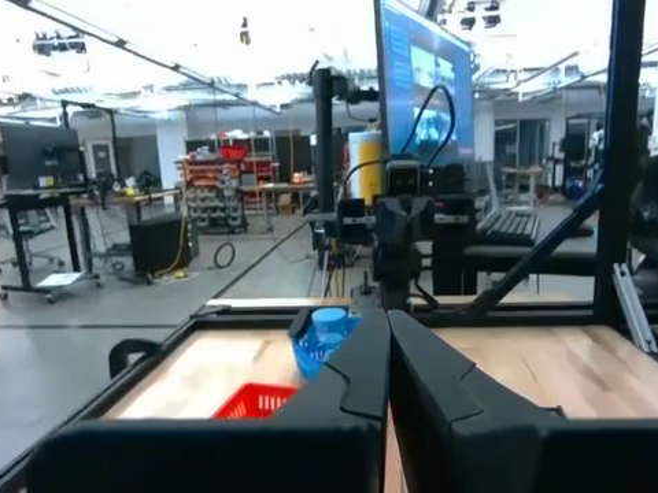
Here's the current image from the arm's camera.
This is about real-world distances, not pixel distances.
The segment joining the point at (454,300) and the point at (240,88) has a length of 4.21 m.
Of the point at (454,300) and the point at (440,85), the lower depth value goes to the point at (454,300).
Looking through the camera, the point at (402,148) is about 1.09 m away.
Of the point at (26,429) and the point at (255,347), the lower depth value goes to the point at (255,347).
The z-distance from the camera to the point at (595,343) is 0.68 m.
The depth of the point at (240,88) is 4.54 m.
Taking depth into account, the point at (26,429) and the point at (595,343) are 2.14 m apart.
